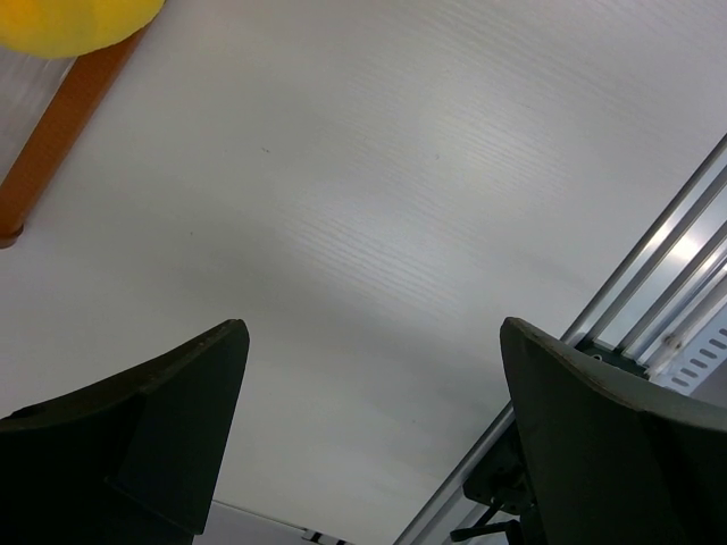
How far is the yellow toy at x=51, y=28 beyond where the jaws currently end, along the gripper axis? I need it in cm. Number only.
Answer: 11.4
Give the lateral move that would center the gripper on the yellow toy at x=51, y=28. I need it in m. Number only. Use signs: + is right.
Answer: -0.135
